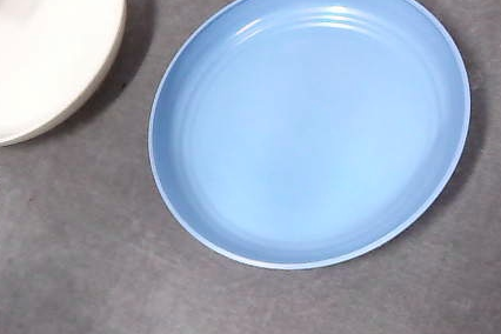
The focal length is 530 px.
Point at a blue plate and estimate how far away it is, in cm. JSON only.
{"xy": [311, 120], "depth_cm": 35.2}
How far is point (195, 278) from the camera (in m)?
0.34
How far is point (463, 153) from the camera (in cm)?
32.4
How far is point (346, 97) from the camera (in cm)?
34.9
